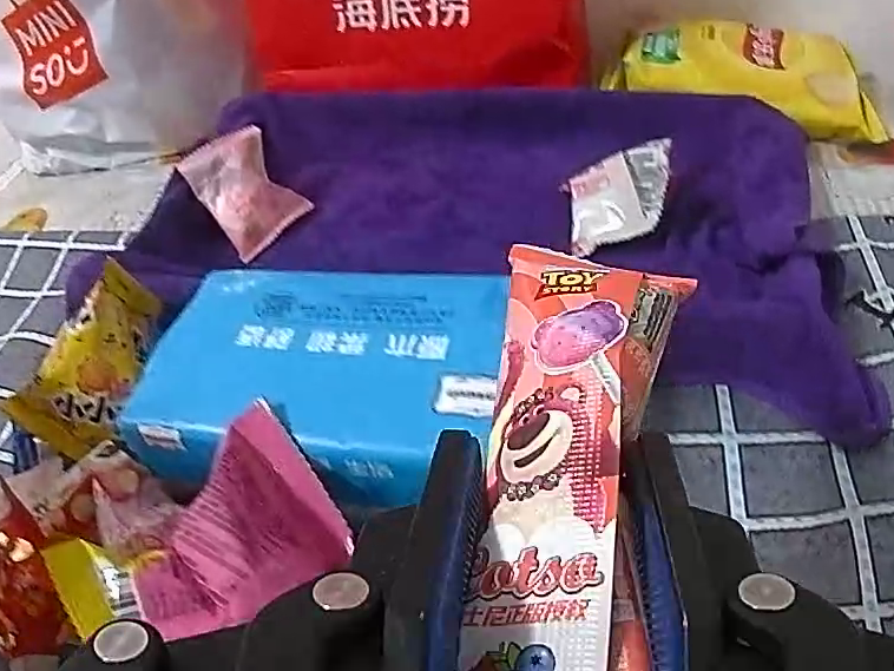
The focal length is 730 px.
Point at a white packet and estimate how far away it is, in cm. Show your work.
Location: (623, 188)
Opposite edges: (571, 215), (669, 181)
Span in pixels = sqrt((669 - 571)**2 + (215 - 181)**2) = 104 px
True span ~ 5.3 cm
Distance = focal length * true span / span in pixels = 730 * 5.3 / 104 = 37.2 cm
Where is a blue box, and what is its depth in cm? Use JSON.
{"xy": [328, 376], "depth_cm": 23.0}
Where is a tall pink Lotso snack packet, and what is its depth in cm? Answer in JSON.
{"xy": [552, 553], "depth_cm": 9.1}
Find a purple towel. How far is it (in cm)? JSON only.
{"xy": [493, 188], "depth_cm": 42.2}
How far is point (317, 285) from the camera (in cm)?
26.6
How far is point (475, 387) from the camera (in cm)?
22.4
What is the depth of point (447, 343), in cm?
23.8
